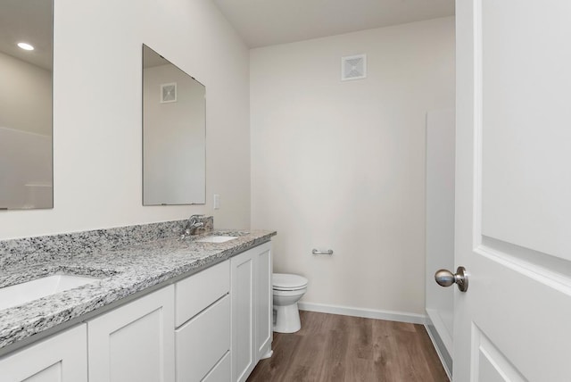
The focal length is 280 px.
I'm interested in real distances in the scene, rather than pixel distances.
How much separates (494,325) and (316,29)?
8.90ft

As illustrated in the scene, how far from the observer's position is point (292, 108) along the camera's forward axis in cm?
286

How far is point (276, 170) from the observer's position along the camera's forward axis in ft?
9.52

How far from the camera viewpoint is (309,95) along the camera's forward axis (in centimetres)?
281

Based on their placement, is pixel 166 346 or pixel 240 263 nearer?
pixel 166 346

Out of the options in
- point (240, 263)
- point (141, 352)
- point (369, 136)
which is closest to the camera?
point (141, 352)

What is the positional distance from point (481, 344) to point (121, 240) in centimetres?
146

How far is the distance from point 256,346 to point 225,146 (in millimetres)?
1561

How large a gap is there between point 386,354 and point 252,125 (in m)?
2.34

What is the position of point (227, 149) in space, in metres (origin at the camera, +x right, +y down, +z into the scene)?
(-0.51, -0.37, 2.52)

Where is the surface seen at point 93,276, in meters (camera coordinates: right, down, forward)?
(-0.64, 0.28, 0.95)

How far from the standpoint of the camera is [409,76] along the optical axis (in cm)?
254

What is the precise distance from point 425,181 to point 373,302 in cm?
118

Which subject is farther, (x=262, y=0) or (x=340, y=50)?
(x=340, y=50)

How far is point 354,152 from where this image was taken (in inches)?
105

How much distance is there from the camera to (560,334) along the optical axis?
0.39 meters

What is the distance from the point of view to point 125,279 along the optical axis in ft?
2.74

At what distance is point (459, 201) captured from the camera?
2.52 feet

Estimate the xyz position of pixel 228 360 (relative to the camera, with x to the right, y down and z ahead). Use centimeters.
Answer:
(-28, 84, 141)

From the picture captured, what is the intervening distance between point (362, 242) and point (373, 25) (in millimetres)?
1974

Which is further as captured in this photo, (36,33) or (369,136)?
(369,136)

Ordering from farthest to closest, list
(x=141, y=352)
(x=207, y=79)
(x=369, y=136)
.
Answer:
1. (x=369, y=136)
2. (x=207, y=79)
3. (x=141, y=352)

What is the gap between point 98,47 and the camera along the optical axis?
132cm
